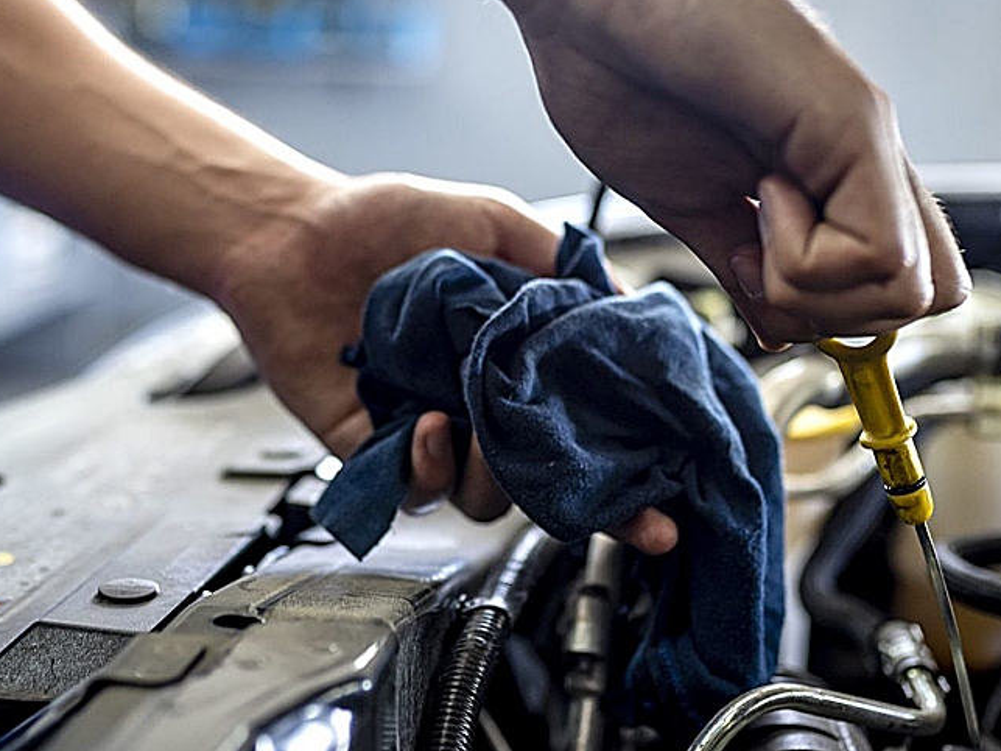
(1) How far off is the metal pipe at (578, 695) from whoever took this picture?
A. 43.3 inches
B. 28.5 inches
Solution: B
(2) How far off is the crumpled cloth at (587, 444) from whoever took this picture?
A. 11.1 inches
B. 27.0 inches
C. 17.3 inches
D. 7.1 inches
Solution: B
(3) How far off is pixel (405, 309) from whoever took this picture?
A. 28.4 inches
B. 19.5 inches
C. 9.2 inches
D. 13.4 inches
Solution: A
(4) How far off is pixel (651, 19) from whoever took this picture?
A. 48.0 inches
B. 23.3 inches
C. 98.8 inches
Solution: B
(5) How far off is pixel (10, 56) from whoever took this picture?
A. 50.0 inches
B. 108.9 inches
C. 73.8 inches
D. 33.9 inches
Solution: D
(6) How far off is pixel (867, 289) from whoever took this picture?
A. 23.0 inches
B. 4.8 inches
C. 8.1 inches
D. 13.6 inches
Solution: A
